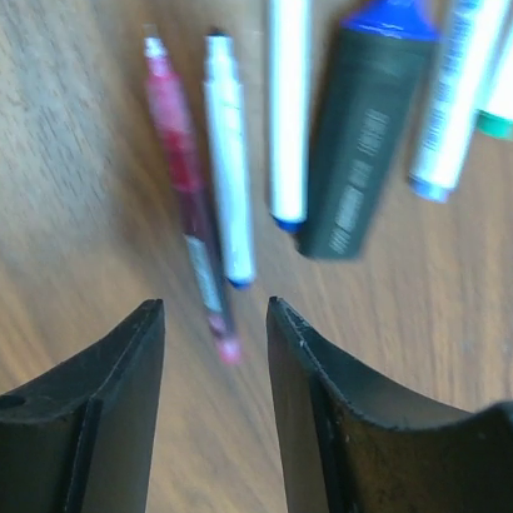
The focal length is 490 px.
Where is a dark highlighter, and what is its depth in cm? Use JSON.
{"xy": [388, 41], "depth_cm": 12.9}
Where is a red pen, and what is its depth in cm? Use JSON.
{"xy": [165, 94], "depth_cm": 14.3}
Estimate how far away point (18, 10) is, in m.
0.129
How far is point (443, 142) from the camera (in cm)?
15.3
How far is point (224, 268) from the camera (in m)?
0.176
